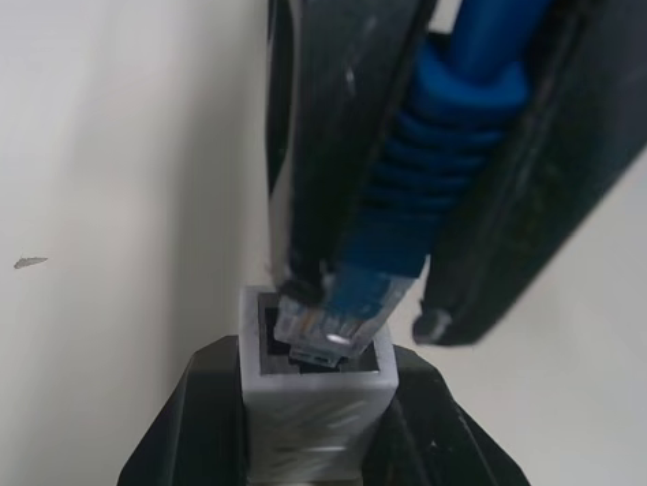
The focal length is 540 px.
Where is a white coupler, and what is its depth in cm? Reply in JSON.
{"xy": [317, 397], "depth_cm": 7.1}
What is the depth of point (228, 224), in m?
0.135
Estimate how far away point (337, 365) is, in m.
0.071
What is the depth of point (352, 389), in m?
0.069
